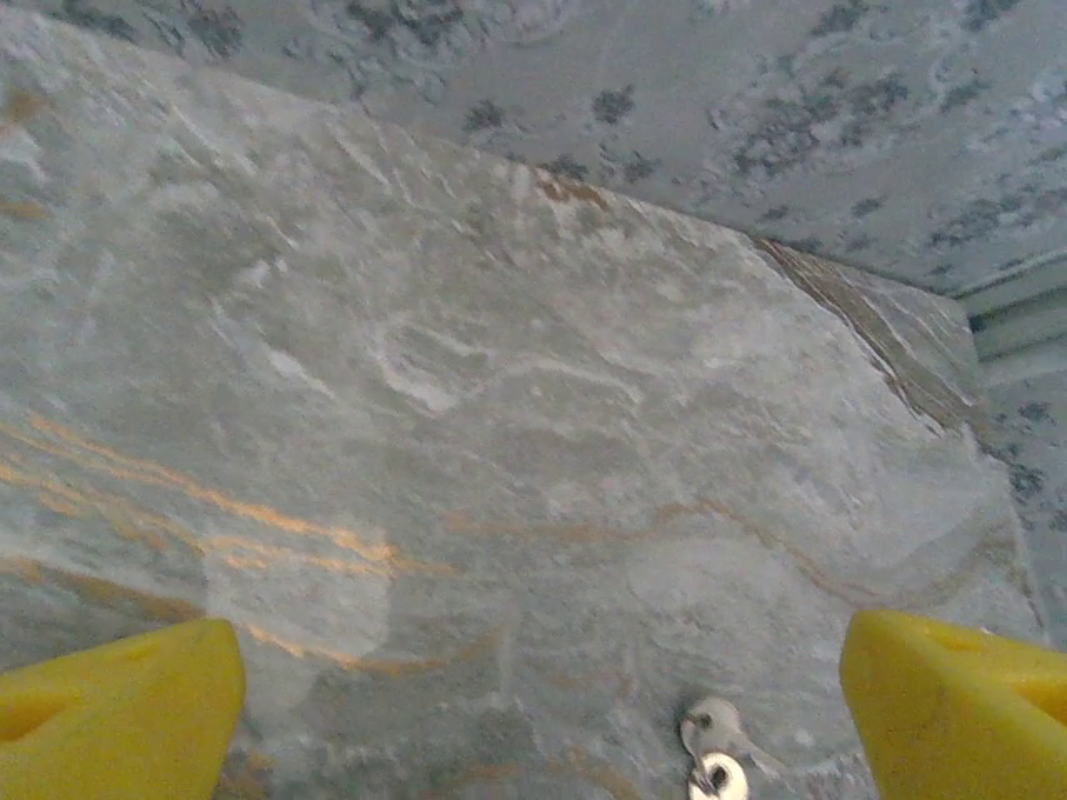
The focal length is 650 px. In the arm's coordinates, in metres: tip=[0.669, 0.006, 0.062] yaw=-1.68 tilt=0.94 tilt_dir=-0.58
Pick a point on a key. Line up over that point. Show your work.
Key: at (717, 759)
Going straight down, the gripper lands at: (441, 648)
Error right in the image ≈ 0.068 m
Error up in the image ≈ -0.025 m
Image right, in the arm's axes = (cos(yaw), sin(yaw)) = (cos(-1.68), sin(-1.68)) = (-0.109, -0.994)
Image up, in the arm's axes = (-sin(yaw), cos(yaw)) = (0.994, -0.109)
Move = error right × image right + error up × image up = 0.068 × (-0.109, -0.994) + (-0.025) × (0.994, -0.109) = (-0.032, -0.065) m
New position = tip + move = (0.669, 0.006) + (-0.032, -0.065) = (0.637, -0.059) m
Length of the move = √((-0.032)² + (-0.065)²) = 0.072 m
Lined up to begin with (within 0.02 m)? 0.072 ≥ 0.02, so no
